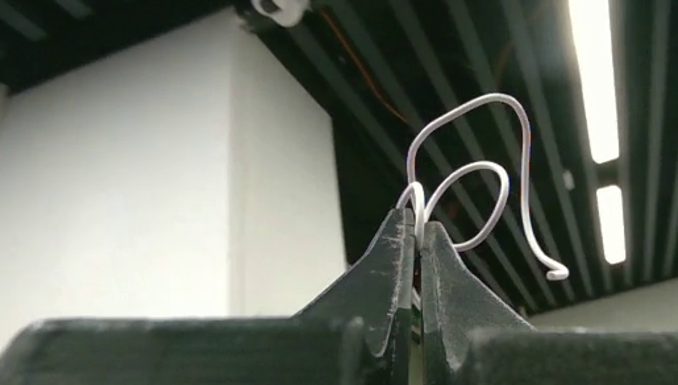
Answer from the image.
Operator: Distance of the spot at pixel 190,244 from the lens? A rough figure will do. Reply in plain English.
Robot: Seen from the camera, the spot at pixel 190,244 lies at a depth of 1.2 m.
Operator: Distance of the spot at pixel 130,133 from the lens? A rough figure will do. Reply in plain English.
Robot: Seen from the camera, the spot at pixel 130,133 lies at a depth of 1.4 m.
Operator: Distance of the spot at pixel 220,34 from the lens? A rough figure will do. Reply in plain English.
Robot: Seen from the camera, the spot at pixel 220,34 lies at a depth of 1.5 m.
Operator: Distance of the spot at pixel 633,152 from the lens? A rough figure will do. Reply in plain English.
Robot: Seen from the camera, the spot at pixel 633,152 lies at a depth of 2.4 m.
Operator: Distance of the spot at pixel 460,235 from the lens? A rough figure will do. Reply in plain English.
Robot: Seen from the camera, the spot at pixel 460,235 lies at a depth of 3.0 m.
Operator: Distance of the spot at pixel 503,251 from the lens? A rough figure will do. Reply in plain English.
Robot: Seen from the camera, the spot at pixel 503,251 lies at a depth of 3.3 m.
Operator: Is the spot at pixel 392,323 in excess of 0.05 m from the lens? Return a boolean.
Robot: true
